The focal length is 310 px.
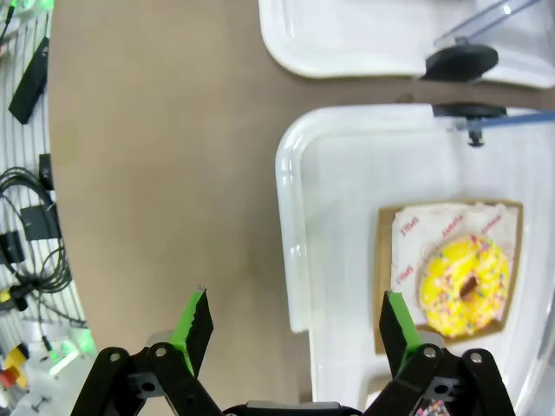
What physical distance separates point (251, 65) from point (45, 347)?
590 millimetres

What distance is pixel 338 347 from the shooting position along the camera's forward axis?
0.935 feet

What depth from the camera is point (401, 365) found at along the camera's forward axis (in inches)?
3.95

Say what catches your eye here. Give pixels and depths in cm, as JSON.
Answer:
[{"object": "paper box", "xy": [383, 260], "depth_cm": 26.6}, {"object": "yellow donut", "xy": [462, 287], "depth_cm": 23.8}]

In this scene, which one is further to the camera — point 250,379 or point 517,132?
point 250,379

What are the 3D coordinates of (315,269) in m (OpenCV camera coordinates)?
(0.029, 0.048, 0.271)

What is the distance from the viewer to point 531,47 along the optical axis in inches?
8.27

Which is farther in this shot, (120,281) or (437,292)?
(120,281)

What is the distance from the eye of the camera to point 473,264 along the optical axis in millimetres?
229

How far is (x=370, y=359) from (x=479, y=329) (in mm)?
113

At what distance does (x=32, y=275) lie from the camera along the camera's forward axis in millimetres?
461

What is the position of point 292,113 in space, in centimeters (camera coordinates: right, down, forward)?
(0.9, -8.5, 25.4)

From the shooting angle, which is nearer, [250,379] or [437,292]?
[437,292]

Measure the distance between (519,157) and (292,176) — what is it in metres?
0.227

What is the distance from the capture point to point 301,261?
9.92 inches

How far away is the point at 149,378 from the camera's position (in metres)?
0.088

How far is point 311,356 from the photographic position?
10.77 inches

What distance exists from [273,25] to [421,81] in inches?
5.32
